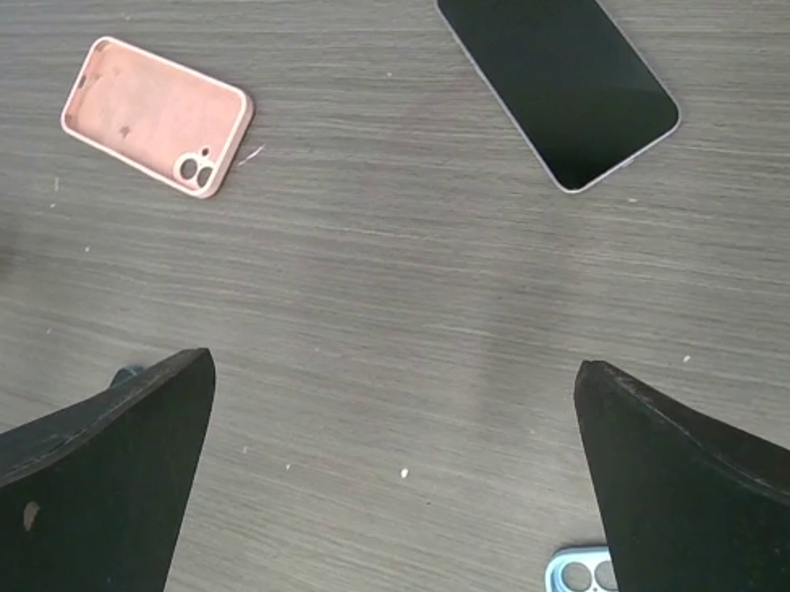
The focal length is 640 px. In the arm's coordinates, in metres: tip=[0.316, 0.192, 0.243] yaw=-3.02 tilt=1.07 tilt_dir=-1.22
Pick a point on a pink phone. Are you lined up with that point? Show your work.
Pink phone: at (175, 123)
Spot straight below the gripper: (546, 385)
Offset right in the picture ≈ -0.262 m
Offset up in the picture ≈ 0.189 m
Picture right, in the arm's axes = (cos(yaw), sin(yaw)) = (cos(-3.02), sin(-3.02)) = (-0.993, -0.121)
Picture up, in the arm's axes = (-sin(yaw), cos(yaw)) = (0.121, -0.993)
Move = offset right · picture right + offset up · picture up = -0.262 · (-0.993, -0.121) + 0.189 · (0.121, -0.993) = (0.283, -0.156) m
Goal = tip + move = (0.316, 0.192) + (0.283, -0.156) = (0.599, 0.036) m
Length of the move = √(0.283² + (-0.156)²) = 0.323 m
Lined up (within 0.02 m)? 0.323 ≥ 0.02, so no
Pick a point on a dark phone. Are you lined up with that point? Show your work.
Dark phone: at (588, 104)
Spot straight below the gripper: (546, 385)
Offset right in the picture ≈ 0.030 m
Offset up in the picture ≈ 0.157 m
Picture right, in the arm's axes = (cos(yaw), sin(yaw)) = (cos(-3.02), sin(-3.02)) = (-0.993, -0.121)
Picture up, in the arm's axes = (-sin(yaw), cos(yaw)) = (0.121, -0.993)
Move = offset right · picture right + offset up · picture up = 0.030 · (-0.993, -0.121) + 0.157 · (0.121, -0.993) = (-0.011, -0.160) m
Goal = tip + move = (0.316, 0.192) + (-0.011, -0.160) = (0.305, 0.032) m
Length of the move = √((-0.011)² + (-0.160)²) = 0.160 m
Lined up (within 0.02 m)? 0.160 ≥ 0.02, so no
